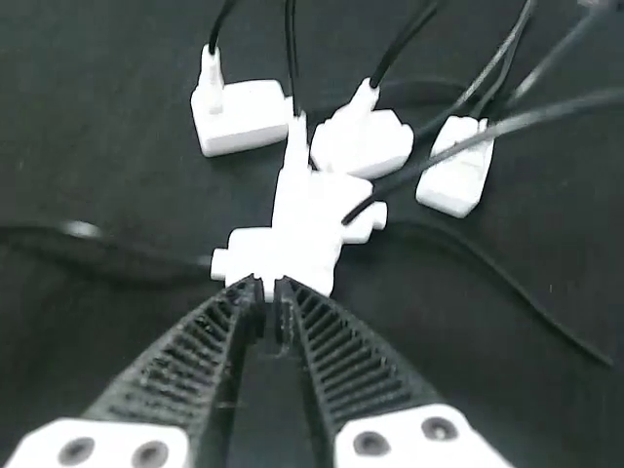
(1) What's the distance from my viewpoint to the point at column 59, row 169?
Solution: Around 9 in.
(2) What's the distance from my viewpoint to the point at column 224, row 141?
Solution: Around 9 in.
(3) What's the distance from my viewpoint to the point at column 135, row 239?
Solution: Around 9 in.
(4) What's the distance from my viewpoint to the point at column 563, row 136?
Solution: Around 10 in.
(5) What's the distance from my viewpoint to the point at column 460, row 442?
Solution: Around 3 in.
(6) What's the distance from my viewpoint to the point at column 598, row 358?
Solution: Around 8 in.
